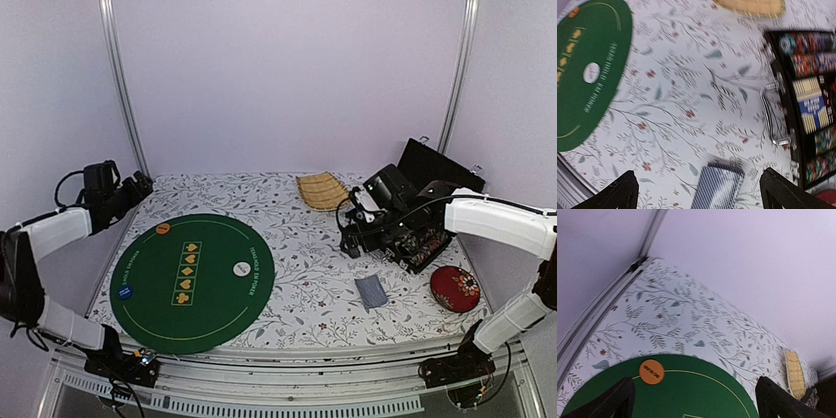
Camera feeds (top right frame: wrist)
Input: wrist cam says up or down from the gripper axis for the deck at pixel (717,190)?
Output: Down.
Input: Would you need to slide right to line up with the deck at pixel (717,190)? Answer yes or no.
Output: Yes.
